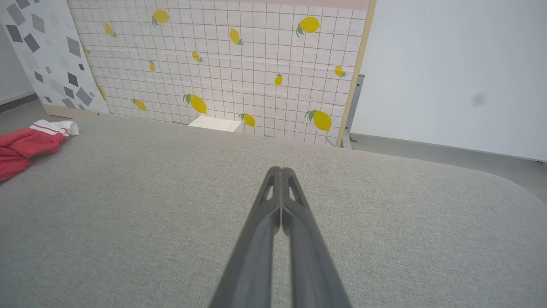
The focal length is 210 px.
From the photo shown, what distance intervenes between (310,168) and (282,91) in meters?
0.58

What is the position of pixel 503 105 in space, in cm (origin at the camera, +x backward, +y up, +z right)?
(-87.8, 21.3, 99.9)

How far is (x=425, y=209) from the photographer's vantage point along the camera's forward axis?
30.2 cm

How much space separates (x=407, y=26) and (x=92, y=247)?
1108mm

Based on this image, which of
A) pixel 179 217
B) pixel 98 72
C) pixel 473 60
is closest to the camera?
pixel 179 217

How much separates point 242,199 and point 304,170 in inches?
4.87

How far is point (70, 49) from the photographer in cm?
96.8

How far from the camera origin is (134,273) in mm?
206

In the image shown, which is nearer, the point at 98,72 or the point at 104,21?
the point at 104,21

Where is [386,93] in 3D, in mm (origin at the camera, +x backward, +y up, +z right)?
(-957, 280, 514)

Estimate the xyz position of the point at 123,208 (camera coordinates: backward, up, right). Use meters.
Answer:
(-0.268, -0.071, -0.196)

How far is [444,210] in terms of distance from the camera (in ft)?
0.99

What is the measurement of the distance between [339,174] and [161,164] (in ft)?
0.98

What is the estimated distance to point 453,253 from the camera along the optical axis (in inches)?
9.67

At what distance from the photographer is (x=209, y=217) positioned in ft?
0.87

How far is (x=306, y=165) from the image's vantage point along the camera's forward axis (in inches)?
14.64

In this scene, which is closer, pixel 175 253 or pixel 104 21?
pixel 175 253

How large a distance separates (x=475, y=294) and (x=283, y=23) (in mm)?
827

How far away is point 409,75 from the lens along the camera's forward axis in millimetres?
898

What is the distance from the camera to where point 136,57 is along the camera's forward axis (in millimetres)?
924

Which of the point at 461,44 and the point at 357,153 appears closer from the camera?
the point at 357,153

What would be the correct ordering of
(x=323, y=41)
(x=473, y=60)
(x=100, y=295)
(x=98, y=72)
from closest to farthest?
1. (x=100, y=295)
2. (x=323, y=41)
3. (x=473, y=60)
4. (x=98, y=72)

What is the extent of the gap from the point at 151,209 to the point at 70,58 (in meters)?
1.25
